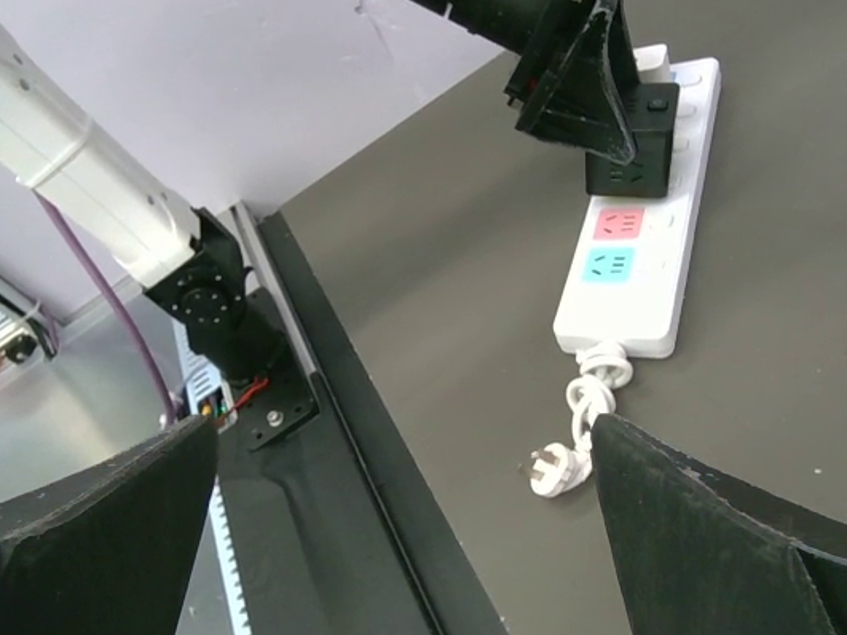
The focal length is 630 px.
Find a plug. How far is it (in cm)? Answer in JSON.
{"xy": [559, 468], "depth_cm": 38.5}
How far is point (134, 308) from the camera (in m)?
0.768
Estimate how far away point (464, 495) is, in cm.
42.3
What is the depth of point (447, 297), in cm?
54.5
